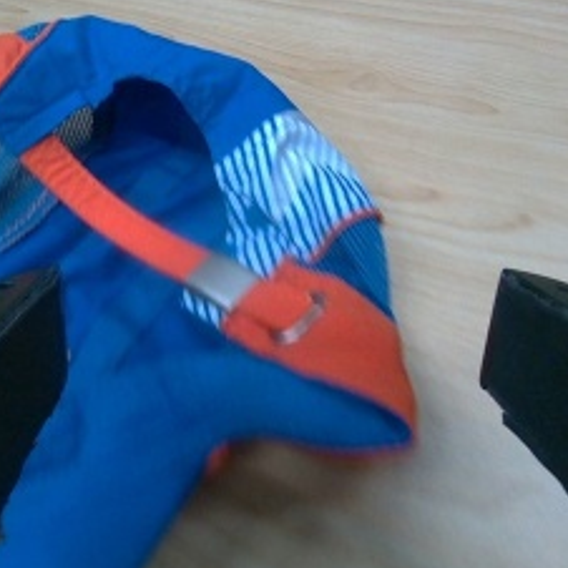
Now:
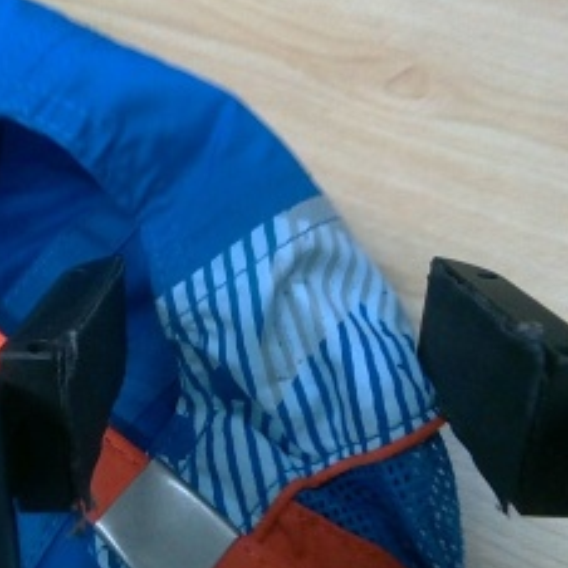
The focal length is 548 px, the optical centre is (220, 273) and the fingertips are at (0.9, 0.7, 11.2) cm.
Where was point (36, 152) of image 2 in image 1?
[136, 125]
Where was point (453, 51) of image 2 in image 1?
[394, 63]
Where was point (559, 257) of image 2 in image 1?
[458, 170]
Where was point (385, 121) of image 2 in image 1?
[349, 104]
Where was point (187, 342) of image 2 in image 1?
[231, 190]
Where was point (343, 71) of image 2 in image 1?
[322, 79]
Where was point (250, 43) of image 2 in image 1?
[262, 67]
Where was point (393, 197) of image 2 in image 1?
[353, 143]
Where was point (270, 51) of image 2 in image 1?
[275, 70]
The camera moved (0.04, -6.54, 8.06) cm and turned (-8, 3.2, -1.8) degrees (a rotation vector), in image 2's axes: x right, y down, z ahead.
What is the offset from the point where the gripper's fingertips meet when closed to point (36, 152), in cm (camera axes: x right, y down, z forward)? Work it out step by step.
In image 1: (136, 125)
Lens distortion: small
With the camera's turn undone = (136, 125) rotated by (8, -3.2, 1.8) degrees = (106, 34)
Disparity in y = 34 - 152 = -118 px
Pixels from centre = 34 - 273 = -239 px
Depth = (focal length * move down - pixels from centre * move ahead) / disparity = (548 * (-6.54) - (-239) * 8.06) / (-118) = (-3583.92 - (-1926.34)) / (-118) = -1657.58 / (-118) = 14.0 cm
Right of the camera = (x - centre x) * depth / focal length = (36 - 220) * 14.0 / 548 = -4.7 cm
Down from the camera = (y - centre y) * depth / focal length = (152 - 273) * 14.0 / 548 = -3.1 cm
From the fingertips = (right, down, depth) - fingertips = (-4.7, -3.1, 14.0) - (0.9, 0.7, 11.2) = (-5.6, -3.8, 2.8) cm
Would the fingertips close on that exact spot? no
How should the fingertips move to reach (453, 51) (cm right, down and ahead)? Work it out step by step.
In image 1: (394, 63)
Lens distortion: small
With the camera's turn undone = (394, 63) rotated by (8, -3.2, 1.8) degrees = (379, -20)
Disparity in x = 379 - 453 = -74 px
Pixels from centre = 379 - 220 = 159 px
Depth = (focal length * move right - pixels from centre * move ahead) / disparity = (548 * 0.04 - 159 * 8.06) / (-74) = (21.92 - 1281.54) / (-74) = -1259.62 / (-74) = 17.0 cm
Right of the camera = (x - centre x) * depth / focal length = (453 - 220) * 17.0 / 548 = 7.2 cm
Down from the camera = (y - centre y) * depth / focal length = (51 - 273) * 17.0 / 548 = -6.9 cm
From the fingertips = (right, down, depth) - fingertips = (7.2, -6.9, 17.0) - (0.9, 0.7, 11.2) = (6.3, -7.6, 5.8) cm
Would the fingertips close on that exact spot? no
